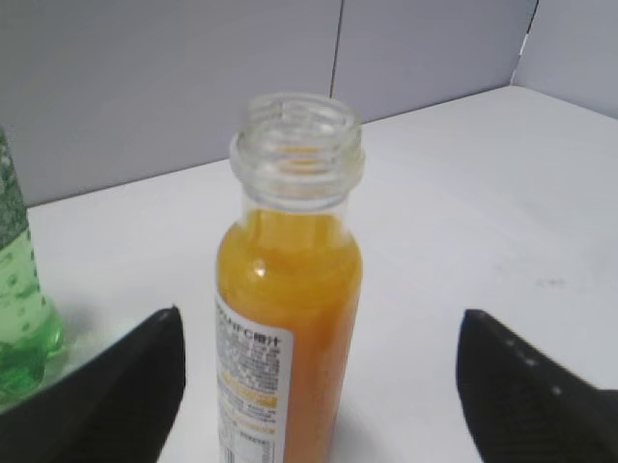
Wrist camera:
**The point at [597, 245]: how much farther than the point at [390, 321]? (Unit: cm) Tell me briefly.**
It's 8.8 centimeters farther away.

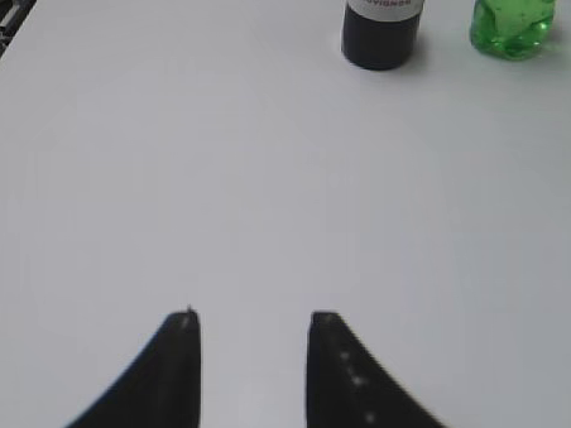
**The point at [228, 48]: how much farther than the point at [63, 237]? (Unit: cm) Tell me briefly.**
It's 13.3 centimeters farther away.

